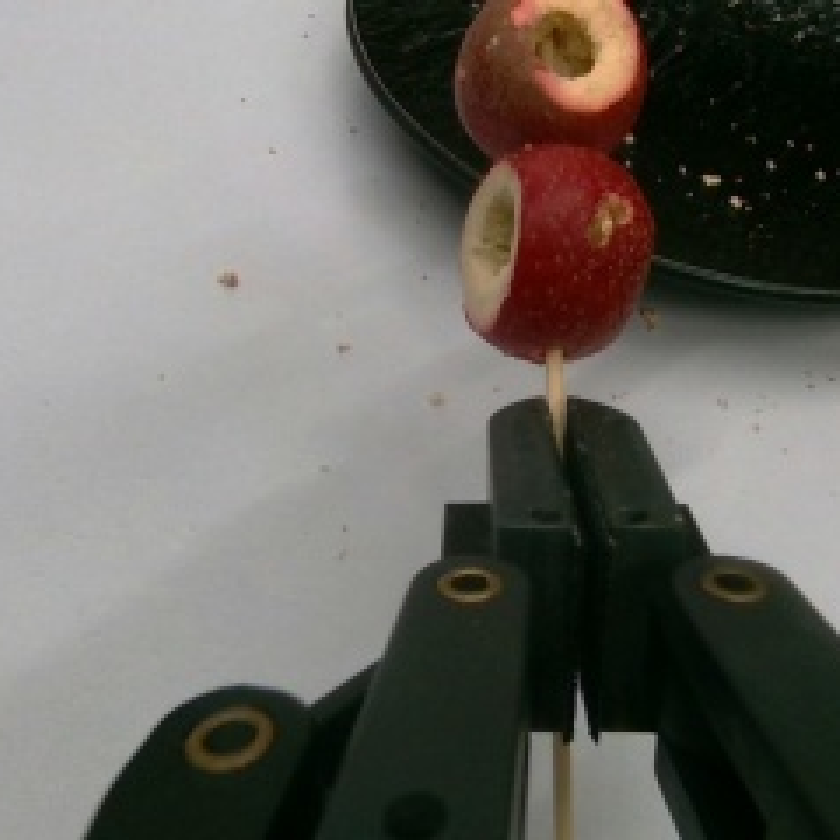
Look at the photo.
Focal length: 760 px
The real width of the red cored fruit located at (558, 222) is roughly 0.023 m.
